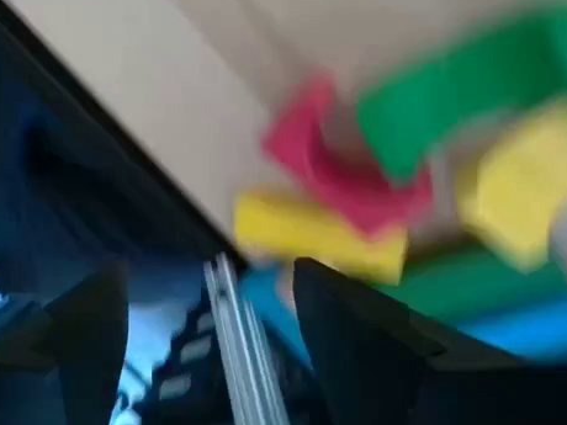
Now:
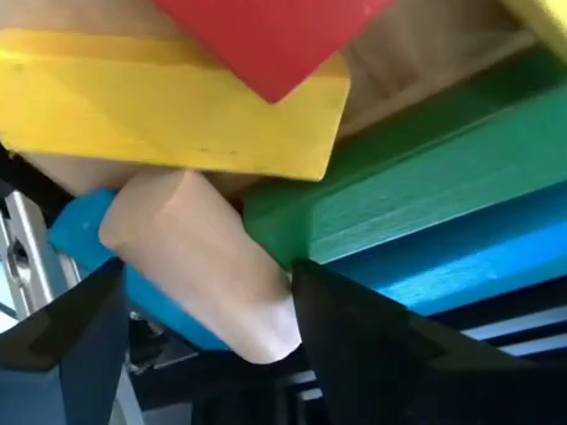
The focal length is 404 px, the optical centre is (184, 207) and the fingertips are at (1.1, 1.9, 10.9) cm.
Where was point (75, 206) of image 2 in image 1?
[257, 273]
